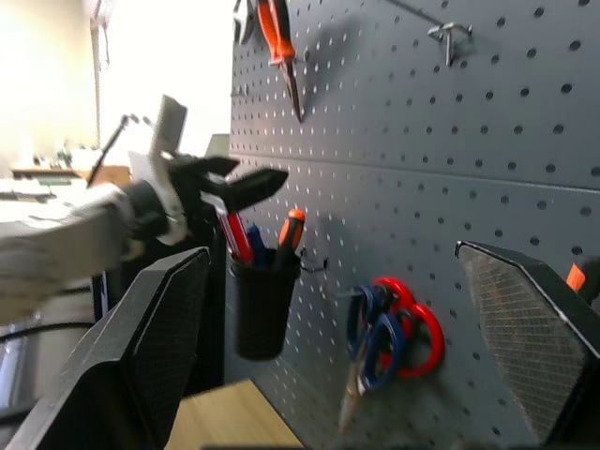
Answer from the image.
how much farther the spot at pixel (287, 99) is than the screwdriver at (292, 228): 7 cm
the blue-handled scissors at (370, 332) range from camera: 35 cm
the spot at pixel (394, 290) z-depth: 33 cm
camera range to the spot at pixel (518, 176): 24 cm
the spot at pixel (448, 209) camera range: 29 cm
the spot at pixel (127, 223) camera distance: 29 cm
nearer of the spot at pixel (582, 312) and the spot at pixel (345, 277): The spot at pixel (582, 312)
